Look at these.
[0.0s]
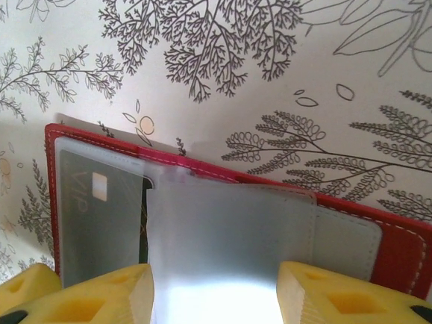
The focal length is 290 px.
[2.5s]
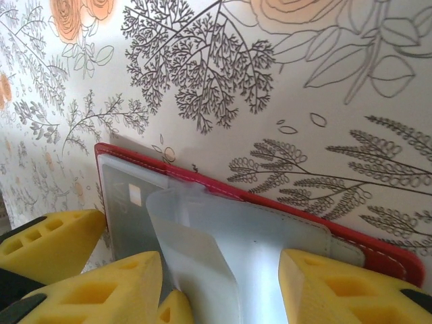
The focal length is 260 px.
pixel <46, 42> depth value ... 184 mm
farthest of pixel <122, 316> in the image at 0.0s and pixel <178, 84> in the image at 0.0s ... pixel <178, 84> in the image at 0.0s
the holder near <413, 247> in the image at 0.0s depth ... 76 mm
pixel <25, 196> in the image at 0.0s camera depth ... 175 mm
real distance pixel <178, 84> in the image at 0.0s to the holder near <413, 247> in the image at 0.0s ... 87 mm
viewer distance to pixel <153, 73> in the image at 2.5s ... 120 mm
